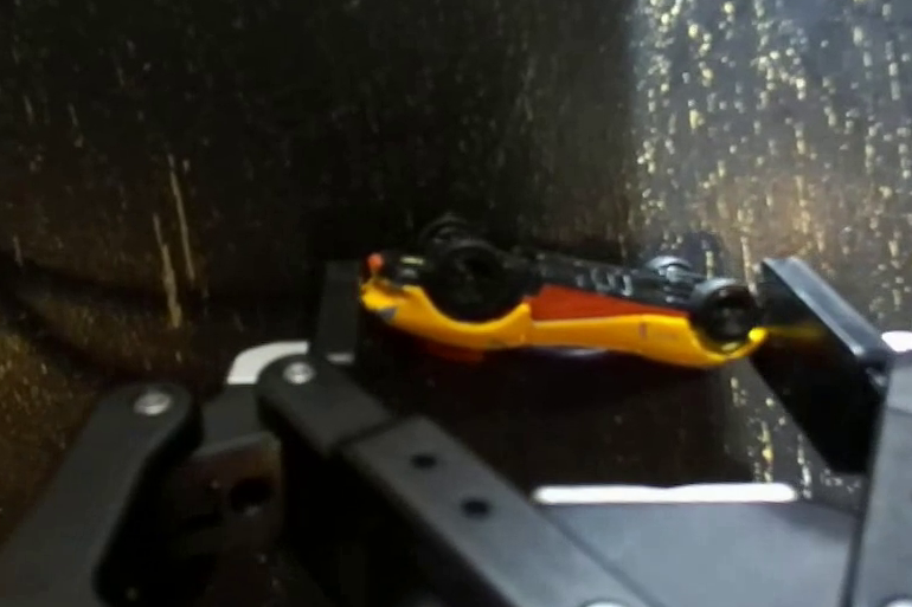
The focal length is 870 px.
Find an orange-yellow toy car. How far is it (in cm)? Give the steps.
Location: (481, 297)
Endpoints: (366, 271), (760, 341)
Size in the image = √((760 − 366)² + (341 − 271)²) = 400 px
Actual size ≈ 7.0 cm
Distance = focal length × actual size ÷ size in the image = 870 × 7.0 ÷ 400 = 15.2 cm
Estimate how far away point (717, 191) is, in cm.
17.5
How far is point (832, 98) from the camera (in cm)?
17.4
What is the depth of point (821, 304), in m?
0.139
